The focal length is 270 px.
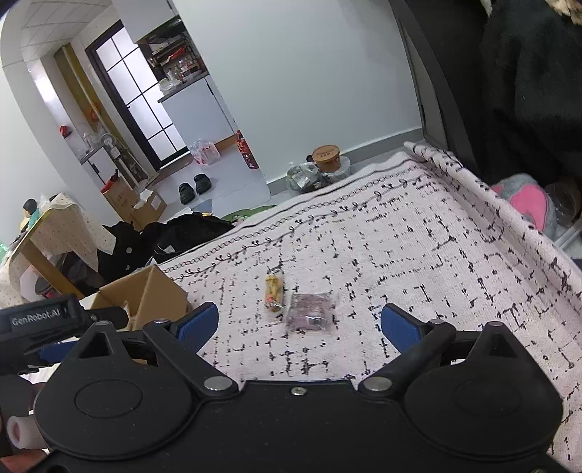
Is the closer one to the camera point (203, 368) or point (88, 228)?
point (203, 368)

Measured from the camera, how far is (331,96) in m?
1.125

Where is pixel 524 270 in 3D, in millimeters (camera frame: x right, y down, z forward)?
(221, 30, 196)

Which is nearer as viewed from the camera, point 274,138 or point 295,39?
point 295,39

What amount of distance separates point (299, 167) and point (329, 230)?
2.986ft

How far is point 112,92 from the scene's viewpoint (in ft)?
6.956

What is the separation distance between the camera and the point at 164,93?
79.19 inches

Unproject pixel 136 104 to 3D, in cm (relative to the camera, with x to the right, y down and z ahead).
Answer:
(-177.3, -147.2, 230.5)

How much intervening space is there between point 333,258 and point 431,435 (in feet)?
0.941

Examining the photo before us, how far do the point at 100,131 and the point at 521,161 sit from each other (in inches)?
132.49

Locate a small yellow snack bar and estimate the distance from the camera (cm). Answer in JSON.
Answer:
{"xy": [274, 297], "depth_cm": 30.2}

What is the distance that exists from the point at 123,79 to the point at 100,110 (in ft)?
1.427

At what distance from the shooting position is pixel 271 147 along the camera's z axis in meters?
1.276

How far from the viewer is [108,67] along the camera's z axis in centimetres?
194.1

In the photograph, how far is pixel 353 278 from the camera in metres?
0.290

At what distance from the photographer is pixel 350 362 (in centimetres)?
23.0

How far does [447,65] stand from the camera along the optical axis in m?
0.224

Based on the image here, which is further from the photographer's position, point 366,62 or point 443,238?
point 366,62
